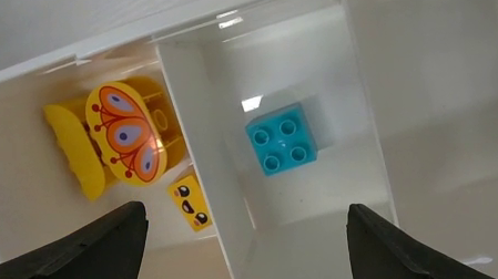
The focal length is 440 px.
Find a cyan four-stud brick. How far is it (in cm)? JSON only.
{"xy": [283, 140], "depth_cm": 24.4}
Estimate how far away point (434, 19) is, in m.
0.235
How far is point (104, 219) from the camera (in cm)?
12.4
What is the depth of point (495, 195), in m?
0.242
